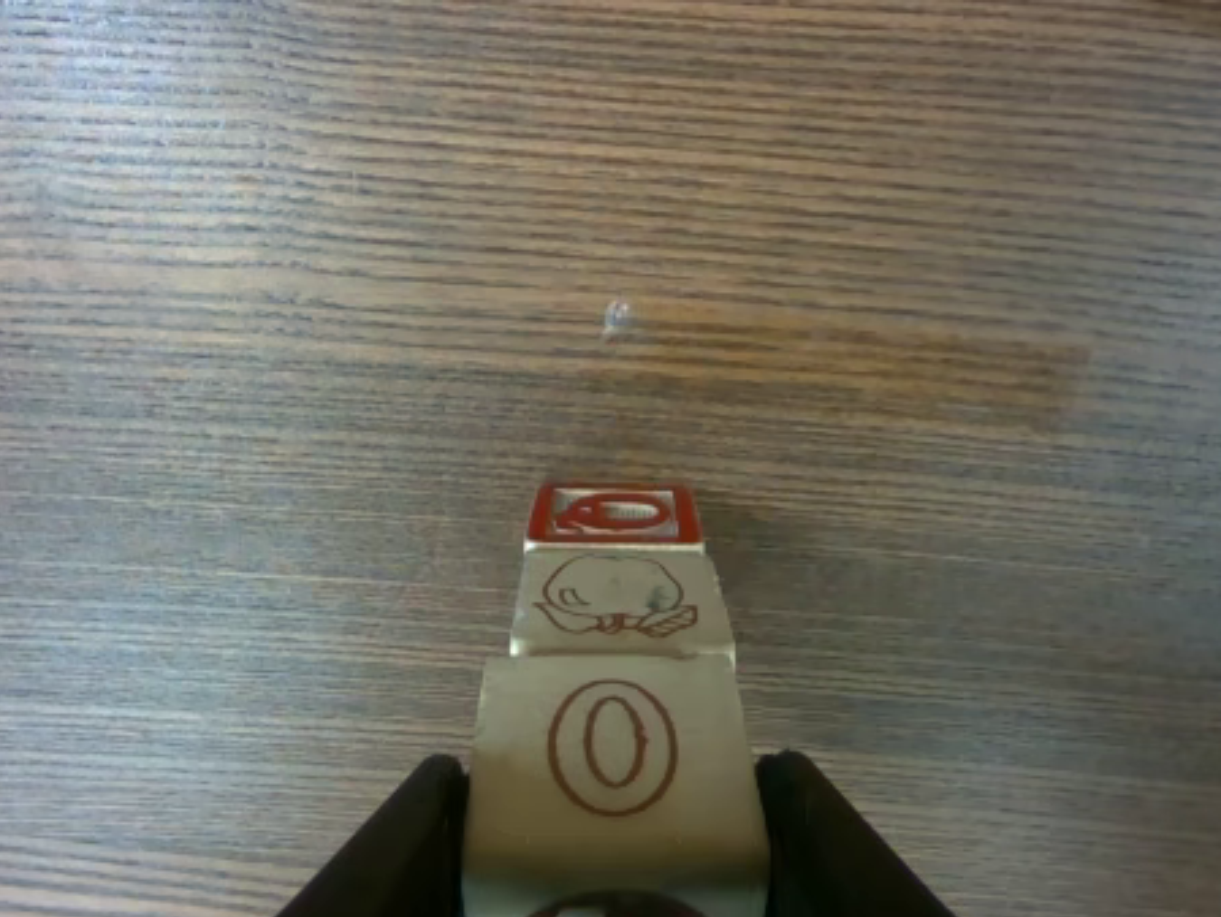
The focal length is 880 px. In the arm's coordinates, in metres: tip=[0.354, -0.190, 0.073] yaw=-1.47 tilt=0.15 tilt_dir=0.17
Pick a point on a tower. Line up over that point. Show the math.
Tower: pixel (614, 603)
Going straight down, the gripper lands at: (611, 801)
Gap right in the picture ≈ -0.001 m
Gap up in the picture ≈ 0.010 m
Picture right, in the arm's axes = (cos(yaw), sin(yaw)) = (cos(-1.47), sin(-1.47)) = (0.101, -0.995)
Picture up, in the arm's axes = (-sin(yaw), cos(yaw)) = (0.995, 0.101)
Move = gap right × picture right + gap up × picture up = -0.001 × (0.101, -0.995) + 0.010 × (0.995, 0.101) = (0.010, 0.002) m
New position = tip + move = (0.354, -0.190) + (0.010, 0.002) = (0.364, -0.188) m
Length of the move = √(0.010² + 0.002²) = 0.010 m
Lined up before the move (within 0.02 m)? 0.010 < 0.02, so yes
